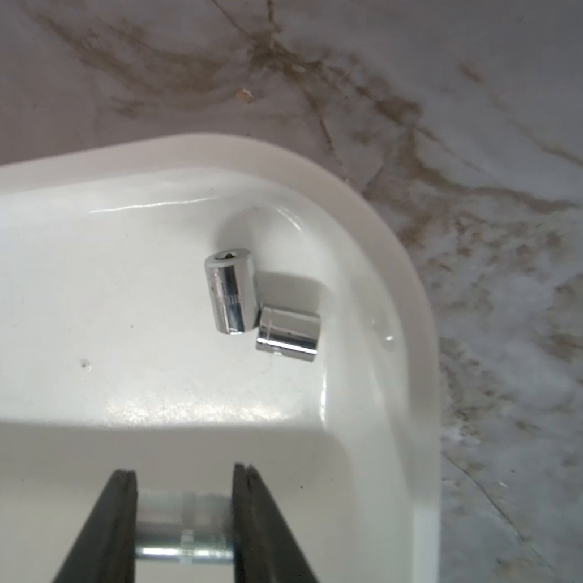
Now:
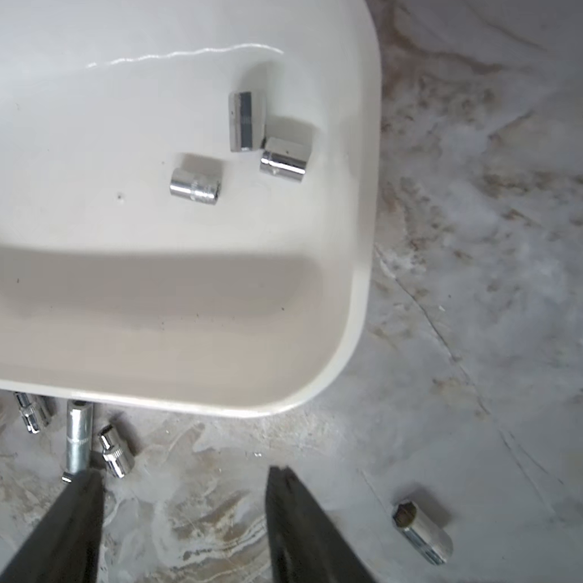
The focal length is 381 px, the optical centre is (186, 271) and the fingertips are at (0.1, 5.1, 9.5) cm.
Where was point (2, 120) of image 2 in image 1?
out of view
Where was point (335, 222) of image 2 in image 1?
[366, 412]
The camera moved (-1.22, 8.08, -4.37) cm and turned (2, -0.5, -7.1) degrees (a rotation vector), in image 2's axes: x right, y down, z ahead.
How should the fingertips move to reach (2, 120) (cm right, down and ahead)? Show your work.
Same point in image 1: out of view, so can't triangulate
Depth ≈ 22.9 cm
Right of the camera ≈ -11.0 cm
Down from the camera ≈ -8.5 cm
Offset = (right, down, depth) - fingertips = (-11.0, -8.5, 22.9) - (0.1, 5.1, 9.5) = (-11.1, -13.6, 13.4) cm
Would the fingertips close on that exact spot? no
